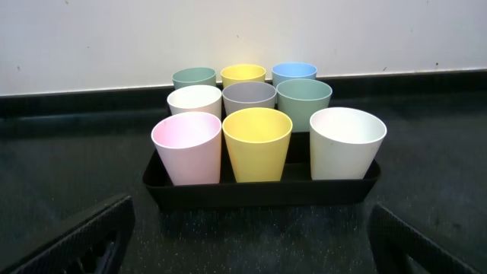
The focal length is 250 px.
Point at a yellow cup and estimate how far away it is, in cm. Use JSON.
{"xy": [257, 126], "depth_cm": 31.7}
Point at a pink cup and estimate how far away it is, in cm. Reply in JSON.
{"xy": [186, 133], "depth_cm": 31.3}
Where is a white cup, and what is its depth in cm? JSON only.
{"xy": [347, 132], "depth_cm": 29.7}
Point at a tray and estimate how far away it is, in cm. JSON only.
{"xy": [294, 191], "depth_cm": 28.0}
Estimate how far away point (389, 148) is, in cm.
37.6
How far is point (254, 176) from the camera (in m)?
0.278
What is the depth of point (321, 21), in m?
0.468
